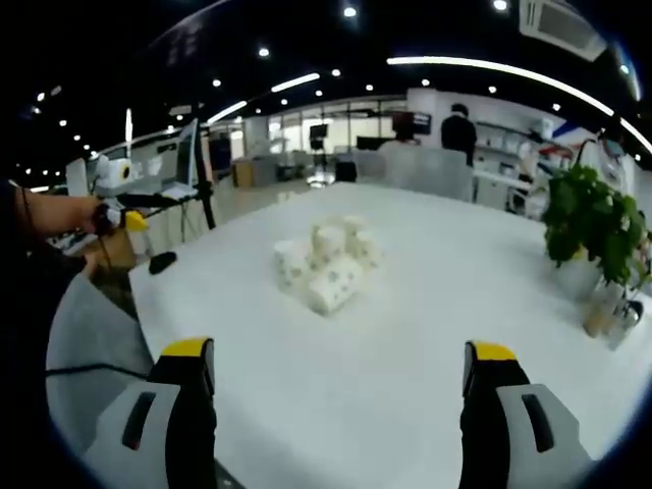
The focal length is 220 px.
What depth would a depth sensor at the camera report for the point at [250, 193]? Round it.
Looks like 463cm.
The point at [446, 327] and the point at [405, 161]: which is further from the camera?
That's the point at [405, 161].
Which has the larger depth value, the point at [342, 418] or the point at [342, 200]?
The point at [342, 200] is further.
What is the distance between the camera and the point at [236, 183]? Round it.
Depth: 492cm.
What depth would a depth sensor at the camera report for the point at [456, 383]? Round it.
It's 20cm away.
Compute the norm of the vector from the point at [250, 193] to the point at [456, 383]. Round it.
Roughly 513cm in a straight line.
